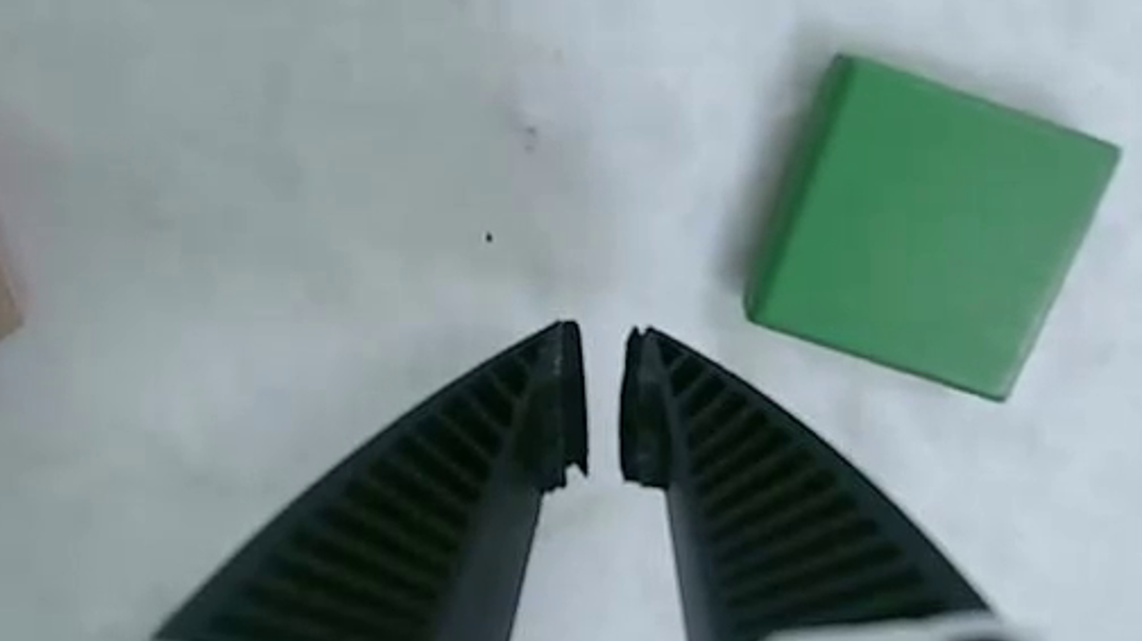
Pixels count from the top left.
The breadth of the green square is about 4 centimetres.
